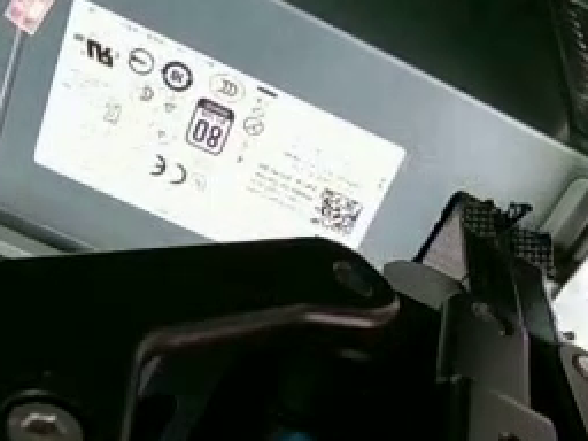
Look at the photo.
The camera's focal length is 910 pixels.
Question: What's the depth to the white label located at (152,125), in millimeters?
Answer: About 204 millimeters

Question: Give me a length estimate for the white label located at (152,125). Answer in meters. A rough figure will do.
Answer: About 0.08 meters

